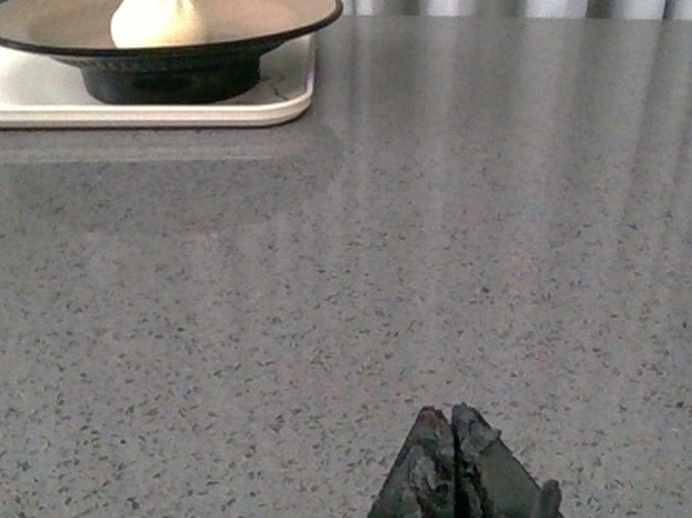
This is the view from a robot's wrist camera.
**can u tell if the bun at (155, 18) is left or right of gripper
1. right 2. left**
2

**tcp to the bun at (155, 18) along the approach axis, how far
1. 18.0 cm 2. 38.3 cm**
2

